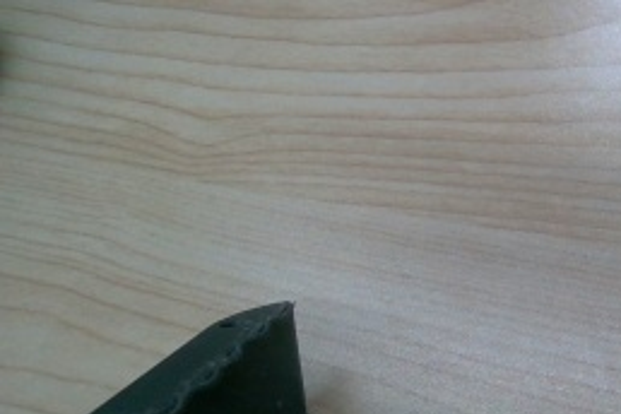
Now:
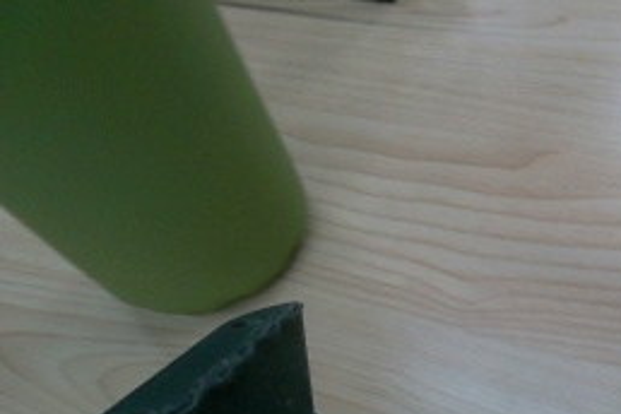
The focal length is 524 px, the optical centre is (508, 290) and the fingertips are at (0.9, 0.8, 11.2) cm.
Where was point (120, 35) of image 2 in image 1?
out of view
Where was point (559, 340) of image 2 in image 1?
[320, 182]
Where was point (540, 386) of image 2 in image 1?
[286, 238]
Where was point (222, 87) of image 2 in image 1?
out of view
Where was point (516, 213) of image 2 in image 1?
[287, 37]
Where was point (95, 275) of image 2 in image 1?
out of view
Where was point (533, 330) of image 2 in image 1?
[287, 173]
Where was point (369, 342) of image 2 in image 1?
[64, 203]
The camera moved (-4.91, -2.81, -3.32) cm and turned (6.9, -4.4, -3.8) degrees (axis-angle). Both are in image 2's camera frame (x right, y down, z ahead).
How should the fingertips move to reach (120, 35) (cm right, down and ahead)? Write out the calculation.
Match in image 1: out of view, so can't triangulate
Depth ≈ 10.7 cm
Right of the camera = (x - centre x) · depth / focal length = (120 - 508) · 10.7 / 524 = -7.9 cm
Down from the camera = (y - centre y) · depth / focal length = (35 - 290) · 10.7 / 524 = -5.2 cm
From the fingertips = (right, down, depth) - fingertips = (-7.9, -5.2, 10.7) - (0.9, 0.8, 11.2) = (-8.8, -6.0, -0.5) cm
If I closed now, would that point be between the fingertips? no
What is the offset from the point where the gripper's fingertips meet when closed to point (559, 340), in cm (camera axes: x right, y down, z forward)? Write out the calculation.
Match in image 1: (320, 182)
Lens distortion: small
Corrected for the turn = (320, 182) rotated by (-6.9, 4.4, 3.8) degrees = (372, 238)
Disparity in x = 372 - 559 = -187 px
Pixels from centre = 372 - 508 = -136 px
Depth = (focal length · move right - pixels from centre · move ahead) / disparity = (524 · (-4.91) - (-136) · (-3.32)) / (-187) = (-2572.84 - 451.52) / (-187) = -3024.36 / (-187) = 16.2 cm
Right of the camera = (x - centre x) · depth / focal length = (559 - 508) · 16.2 / 524 = 1.6 cm
Down from the camera = (y - centre y) · depth / focal length = (340 - 290) · 16.2 / 524 = 1.5 cm
From the fingertips = (right, down, depth) - fingertips = (1.6, 1.5, 16.2) - (0.9, 0.8, 11.2) = (0.7, 0.7, 5.0) cm
If I closed now, would that point be between the fingertips? no
